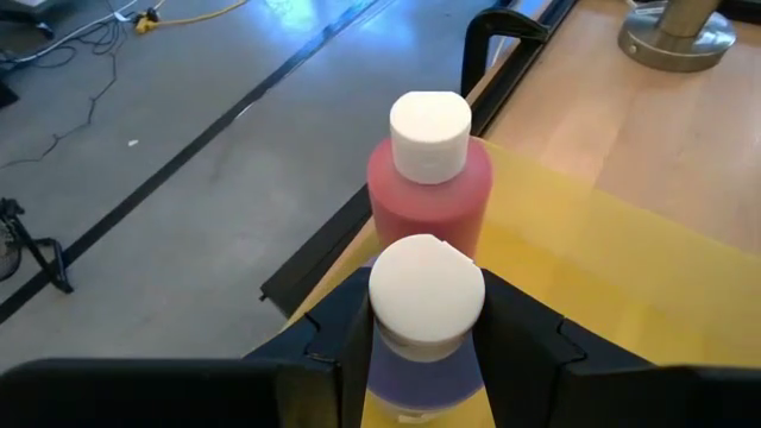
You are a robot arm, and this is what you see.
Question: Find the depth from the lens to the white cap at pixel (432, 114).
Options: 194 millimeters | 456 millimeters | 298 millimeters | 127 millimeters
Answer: 127 millimeters

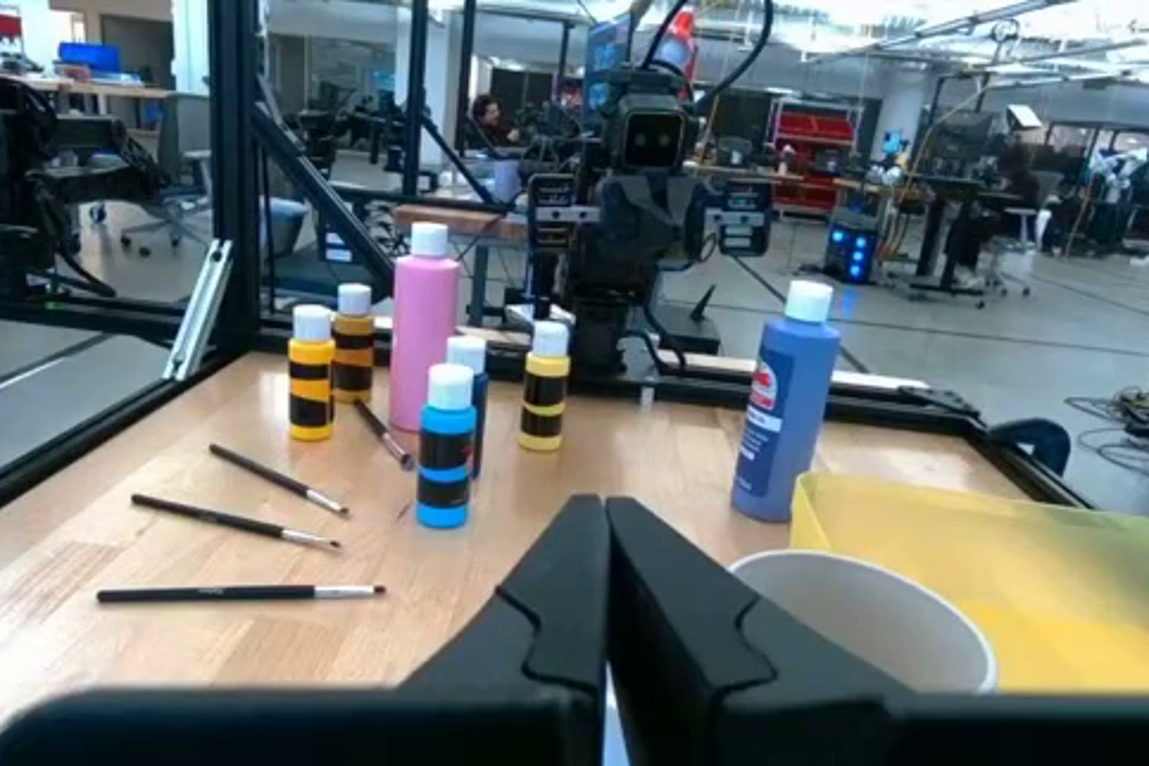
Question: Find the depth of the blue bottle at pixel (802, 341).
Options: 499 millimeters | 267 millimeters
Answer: 499 millimeters

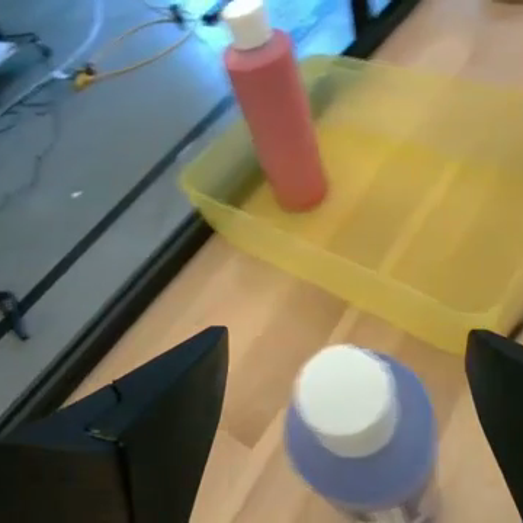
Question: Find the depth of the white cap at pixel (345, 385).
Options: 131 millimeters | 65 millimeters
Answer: 131 millimeters

